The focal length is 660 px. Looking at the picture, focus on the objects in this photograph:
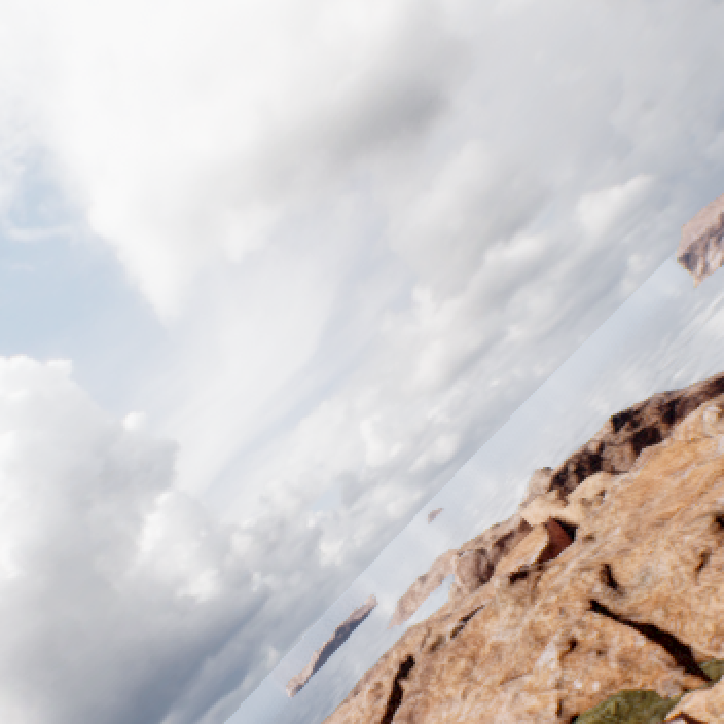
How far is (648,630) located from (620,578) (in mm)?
6656

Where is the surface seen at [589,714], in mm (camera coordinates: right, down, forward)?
(11687, 18315, 32145)

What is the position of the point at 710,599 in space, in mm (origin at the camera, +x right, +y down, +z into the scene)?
(18052, 12656, 34049)

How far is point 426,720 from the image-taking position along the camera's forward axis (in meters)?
50.0

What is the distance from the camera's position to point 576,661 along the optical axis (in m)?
36.4

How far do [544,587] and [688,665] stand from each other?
27448 millimetres

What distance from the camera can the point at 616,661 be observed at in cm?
3411

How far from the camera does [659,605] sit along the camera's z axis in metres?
37.4

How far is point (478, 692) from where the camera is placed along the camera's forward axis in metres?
43.6

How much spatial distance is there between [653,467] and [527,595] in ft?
50.8

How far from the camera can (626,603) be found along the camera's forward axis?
40.0 metres

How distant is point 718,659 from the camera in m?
30.7

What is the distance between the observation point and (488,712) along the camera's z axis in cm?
3981

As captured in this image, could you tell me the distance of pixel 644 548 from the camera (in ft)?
137

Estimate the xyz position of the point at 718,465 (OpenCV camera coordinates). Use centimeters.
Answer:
(2371, 749, 4546)

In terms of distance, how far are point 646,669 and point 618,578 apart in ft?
34.9

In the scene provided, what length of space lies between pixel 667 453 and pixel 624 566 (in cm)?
1557
